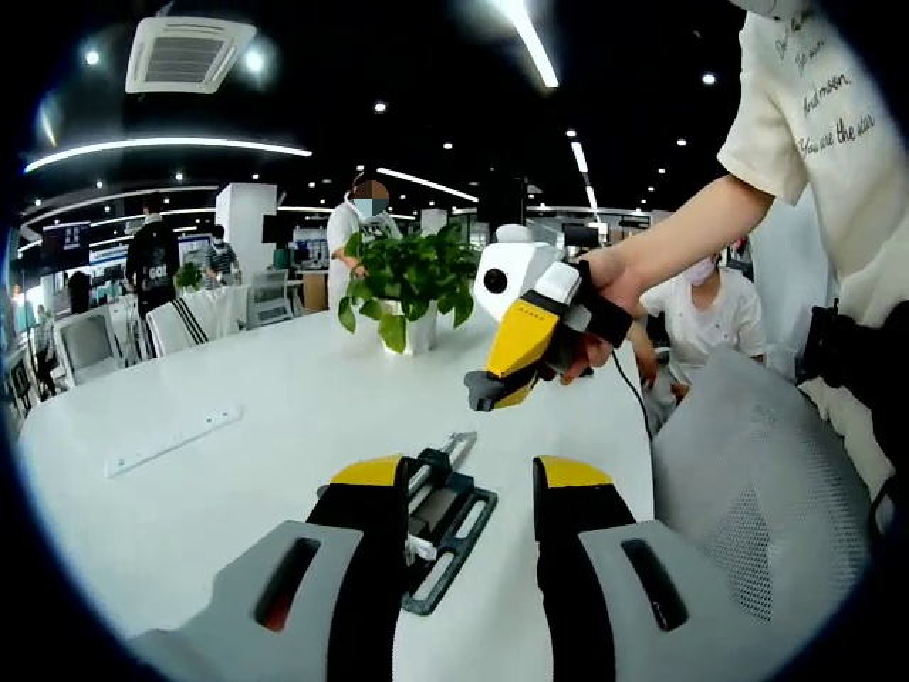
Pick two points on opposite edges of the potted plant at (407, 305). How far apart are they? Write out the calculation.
True size ≈ 27.1 cm
Endpoints: (407, 237), (407, 353)
Size in pixels = 353 - 237 = 116 px
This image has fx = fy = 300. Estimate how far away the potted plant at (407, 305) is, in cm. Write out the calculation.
Depth = focal length * true size / size in pixels = 300 * 27.1 / 116 = 70.1 cm
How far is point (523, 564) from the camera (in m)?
0.19
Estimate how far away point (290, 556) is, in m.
0.04
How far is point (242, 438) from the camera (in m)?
0.33
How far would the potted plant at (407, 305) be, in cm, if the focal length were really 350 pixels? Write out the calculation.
Depth = focal length * true size / size in pixels = 350 * 27.1 / 116 = 81.8 cm
